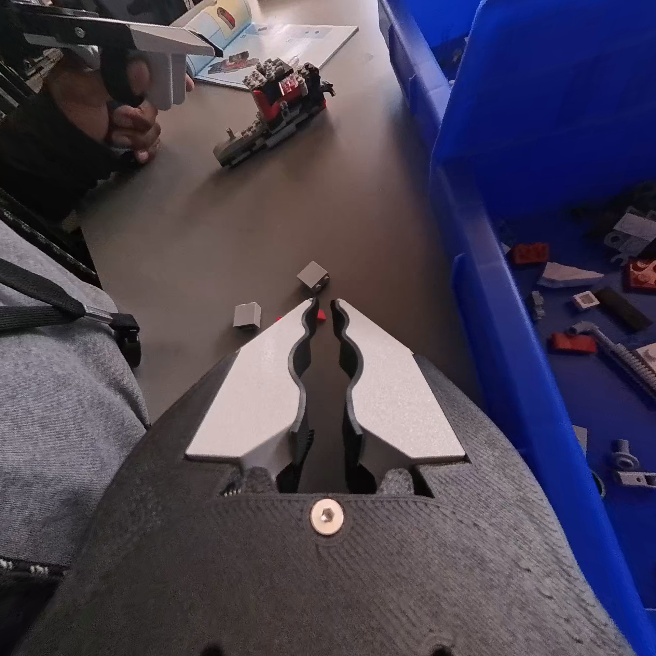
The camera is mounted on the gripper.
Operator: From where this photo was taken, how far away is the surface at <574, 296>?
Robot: roughly 13.8 cm
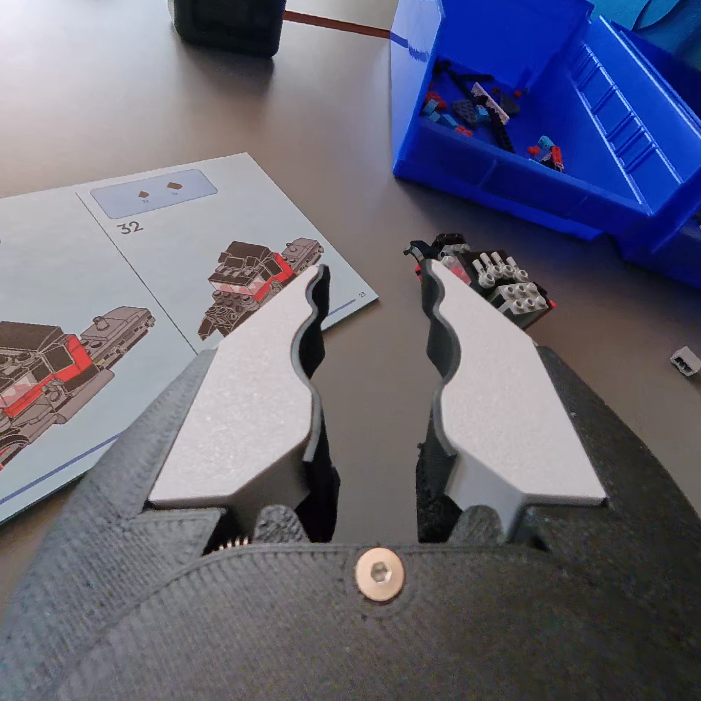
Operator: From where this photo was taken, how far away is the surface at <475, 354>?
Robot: roughly 9.0 cm
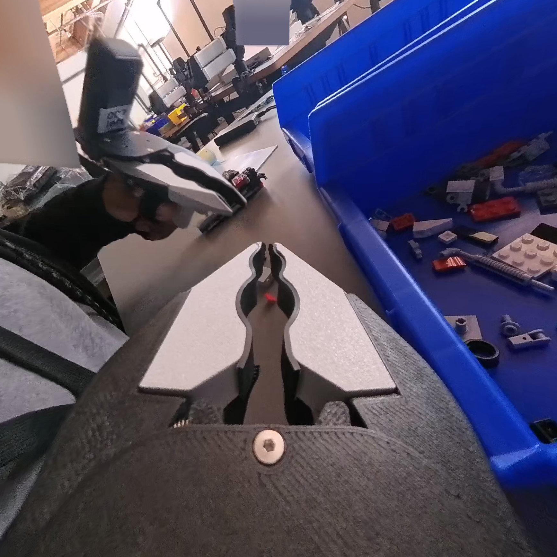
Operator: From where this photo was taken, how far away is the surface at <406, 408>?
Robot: roughly 6.4 cm
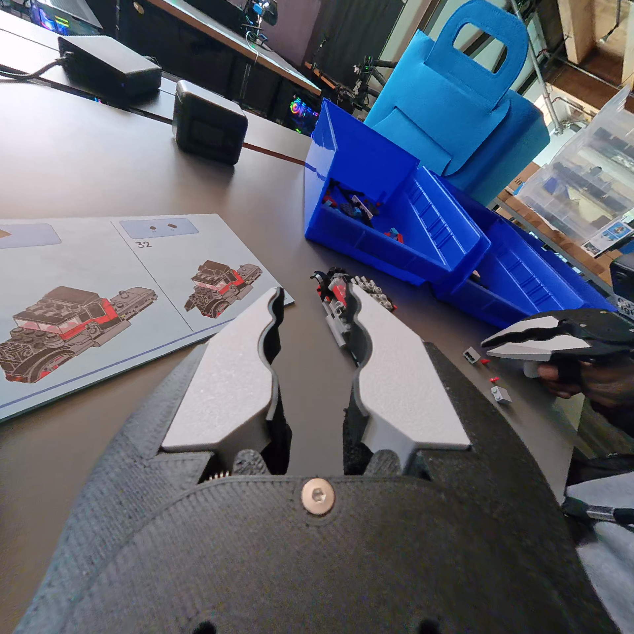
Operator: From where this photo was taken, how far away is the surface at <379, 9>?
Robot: roughly 331.5 cm
